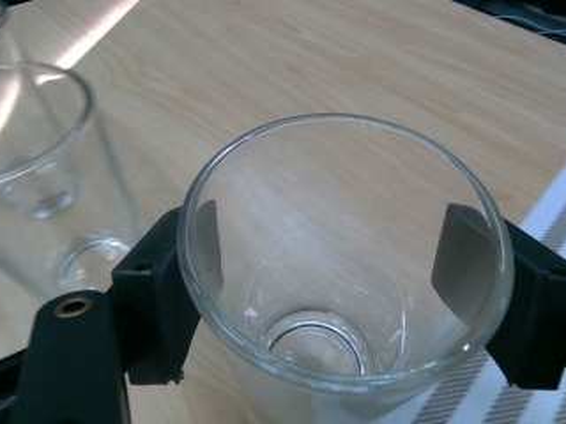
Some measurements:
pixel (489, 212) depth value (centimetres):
7.7
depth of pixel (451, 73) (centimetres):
35.1
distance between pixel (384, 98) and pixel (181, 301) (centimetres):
28.8
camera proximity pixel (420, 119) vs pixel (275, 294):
pixel (275, 294)
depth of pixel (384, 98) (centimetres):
32.3
